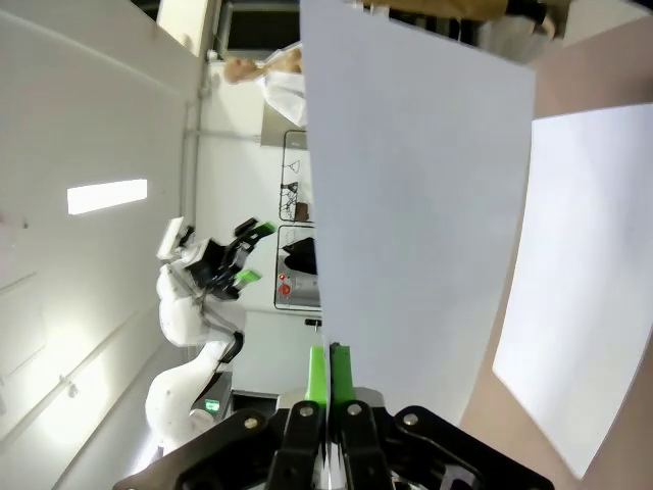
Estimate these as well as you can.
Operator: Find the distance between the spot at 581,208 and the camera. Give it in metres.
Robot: 0.27 metres
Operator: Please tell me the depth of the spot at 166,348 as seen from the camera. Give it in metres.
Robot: 3.76 metres
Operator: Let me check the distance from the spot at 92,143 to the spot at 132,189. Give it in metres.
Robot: 0.74 metres
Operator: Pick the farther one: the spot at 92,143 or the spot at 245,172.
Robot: the spot at 245,172
